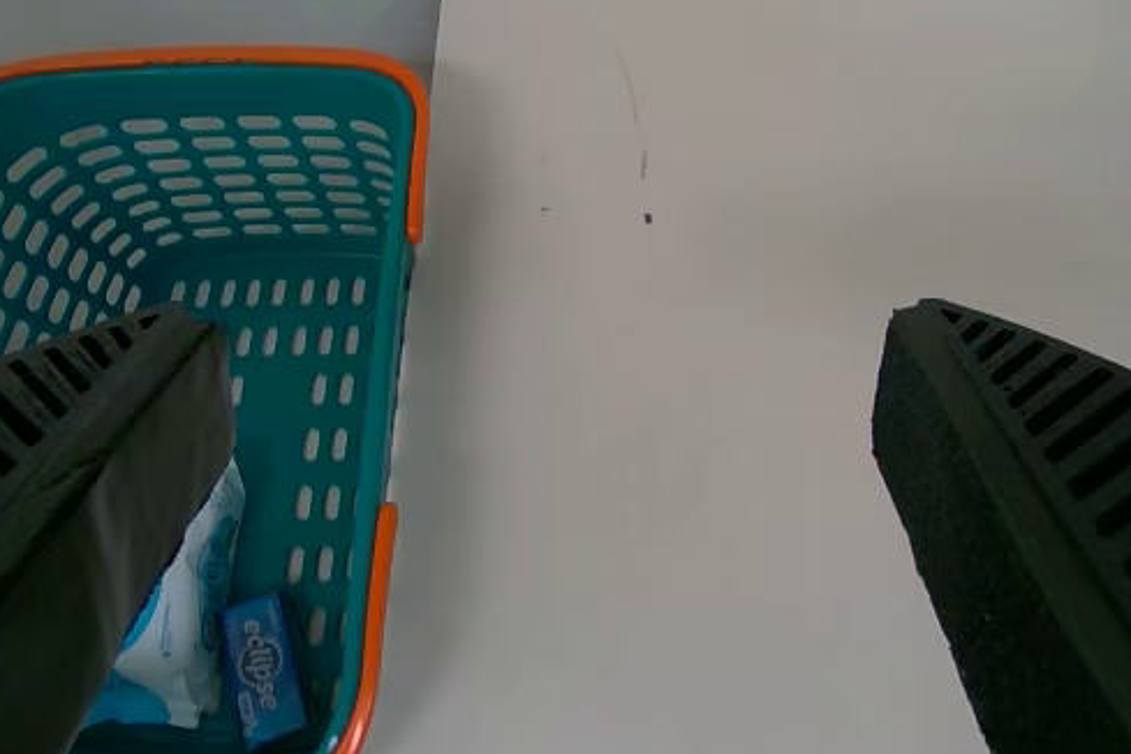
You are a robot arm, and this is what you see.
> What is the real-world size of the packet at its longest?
7.7 centimetres
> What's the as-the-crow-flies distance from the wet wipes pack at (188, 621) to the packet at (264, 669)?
5.1 centimetres
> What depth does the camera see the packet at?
50.4 centimetres
